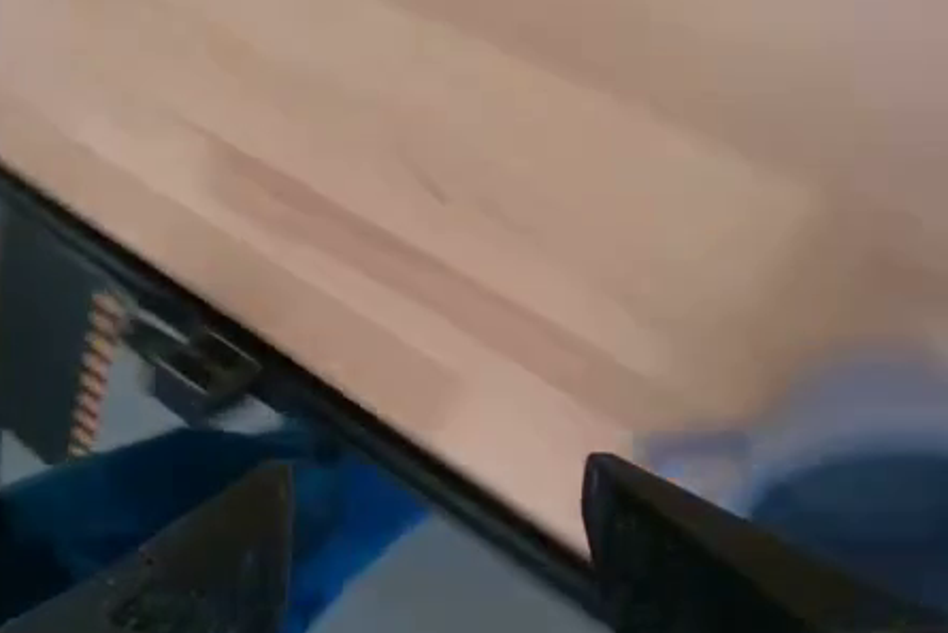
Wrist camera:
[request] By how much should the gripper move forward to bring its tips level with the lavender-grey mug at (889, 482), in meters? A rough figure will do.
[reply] About 0.13 meters along the axis.
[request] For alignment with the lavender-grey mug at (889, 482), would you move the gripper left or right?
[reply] Pretty sure it's right.
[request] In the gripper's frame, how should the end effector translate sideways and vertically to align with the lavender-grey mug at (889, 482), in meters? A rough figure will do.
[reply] Move the gripper 0.18 meters to the right and 0.07 meters down.
